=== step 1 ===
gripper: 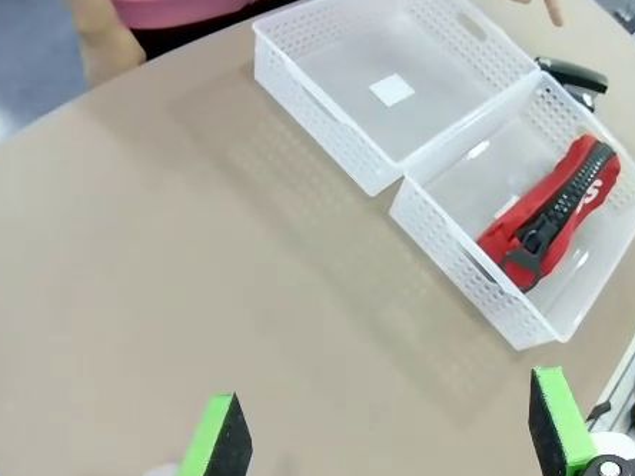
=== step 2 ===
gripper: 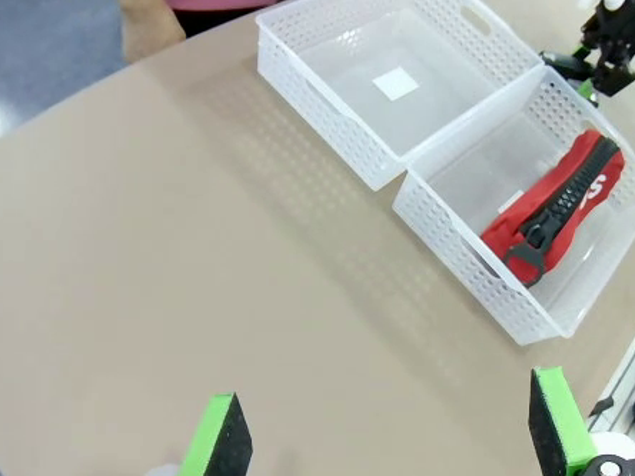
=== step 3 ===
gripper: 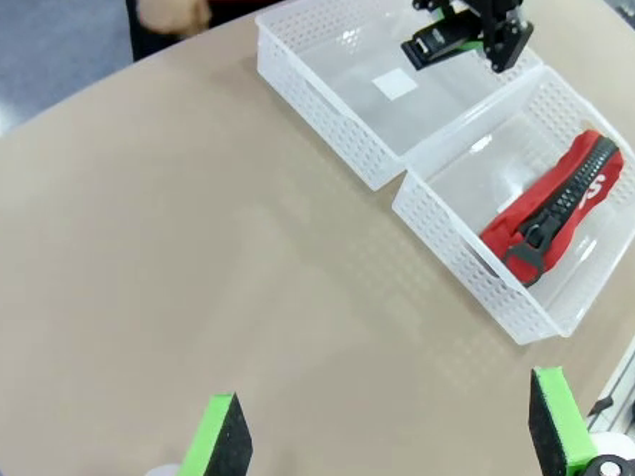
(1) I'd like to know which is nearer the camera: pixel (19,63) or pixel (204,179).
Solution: pixel (204,179)
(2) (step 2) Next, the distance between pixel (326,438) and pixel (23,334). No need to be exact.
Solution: 11 inches
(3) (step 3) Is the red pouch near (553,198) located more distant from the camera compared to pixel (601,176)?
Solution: no
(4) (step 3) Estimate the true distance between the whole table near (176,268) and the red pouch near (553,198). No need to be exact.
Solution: 14 inches
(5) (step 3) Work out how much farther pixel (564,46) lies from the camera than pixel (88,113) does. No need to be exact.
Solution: 10 inches
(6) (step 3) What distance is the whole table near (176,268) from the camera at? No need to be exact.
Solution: 17 inches
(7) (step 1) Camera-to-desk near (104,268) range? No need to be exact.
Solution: 17 inches
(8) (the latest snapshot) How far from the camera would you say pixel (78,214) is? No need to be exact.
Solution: 17 inches
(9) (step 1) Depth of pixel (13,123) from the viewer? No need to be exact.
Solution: 58 inches
